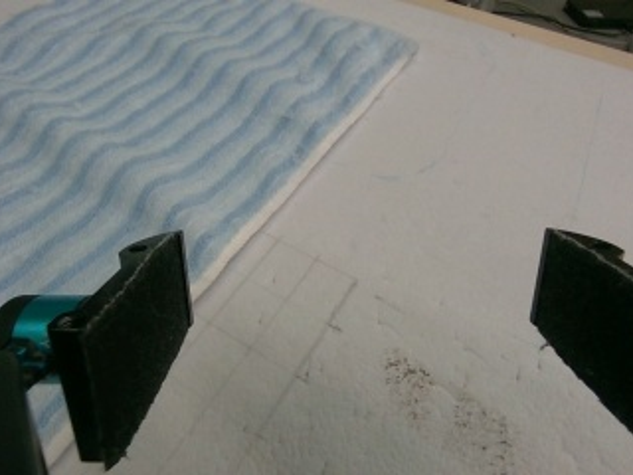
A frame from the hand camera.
### How far back from the lens is the towel located at (97, 129)?
Options: 50cm | 23cm
23cm

### How far are the spot at pixel (560, 40) and the spot at pixel (618, 341) from each other?
Options: 35cm | 11cm | 20cm
35cm

### Need depth of the spot at pixel (380, 129) from the camera.
Options: 53cm | 25cm
25cm

### Tell me the distance from the camera to the spot at pixel (618, 341).
Options: 8cm | 12cm | 5cm | 19cm
8cm

### please estimate depth for the spot at pixel (507, 262)
Options: 11cm | 33cm | 19cm | 58cm
19cm

